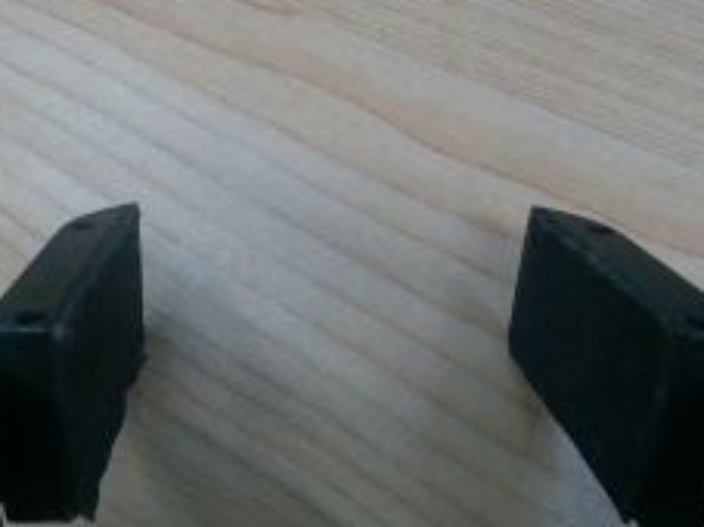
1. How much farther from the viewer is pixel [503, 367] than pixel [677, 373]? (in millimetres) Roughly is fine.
That's about 43 mm.
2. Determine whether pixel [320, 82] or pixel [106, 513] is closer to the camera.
Pixel [106, 513], I think.
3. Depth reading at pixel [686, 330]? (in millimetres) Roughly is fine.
It's 69 mm away.
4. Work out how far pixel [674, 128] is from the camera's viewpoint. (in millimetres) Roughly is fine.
The depth is 139 mm.
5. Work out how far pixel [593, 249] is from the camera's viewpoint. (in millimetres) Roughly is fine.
Approximately 83 mm.
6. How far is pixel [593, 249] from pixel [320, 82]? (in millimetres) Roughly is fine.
roughly 71 mm
